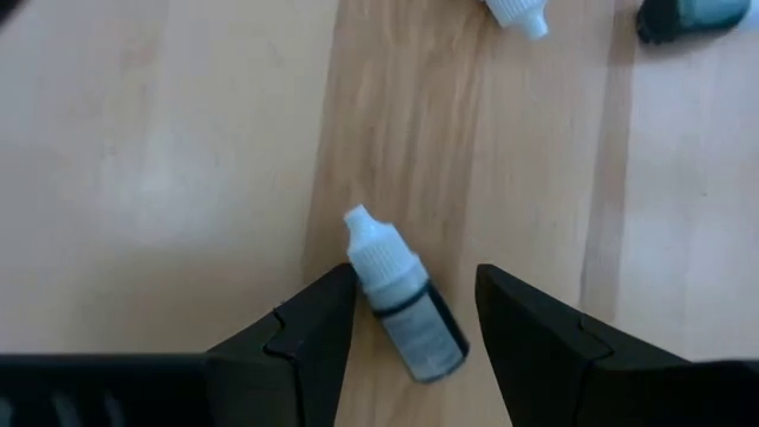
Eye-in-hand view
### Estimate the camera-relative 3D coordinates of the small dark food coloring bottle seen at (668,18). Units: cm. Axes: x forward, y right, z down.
10.2, 7.7, -5.3

